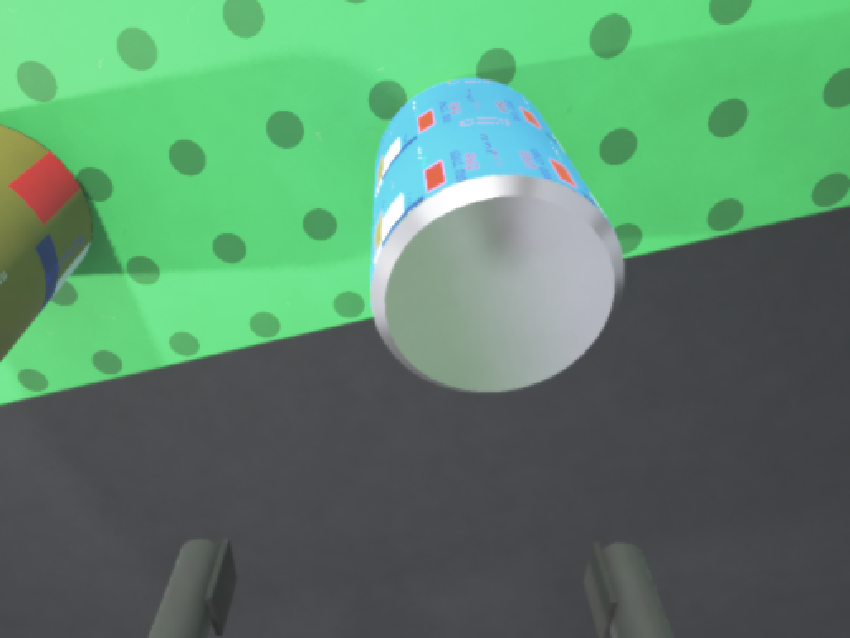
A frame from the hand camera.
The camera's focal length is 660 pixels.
(1) The can @ (487, 243) is to the right of the end effector, true? (yes/no)
Solution: yes
(2) how far left-right is the spot at (518, 372) relative to the hand
Use meters. Reply in plain English.
Solution: About 0.034 metres to the right, I think.
(3) Could you tell me how far to the left or right the spot at (506, 362) is from the fingers? Use meters. Reply in plain English.
Solution: I'd say 0.030 metres to the right.
(4) The can @ (487, 243): still ahead of the fingertips after they advance 0.1 metres in the direction they face? (yes/no)
Solution: no
(5) The spot at (518, 372) is how far from the camera? Use meters. Reply in plain English.
Solution: 0.205 metres.
(6) What distance is the spot at (506, 362) from the camera at? Use meters. Reply in plain English.
Solution: 0.203 metres from the camera.
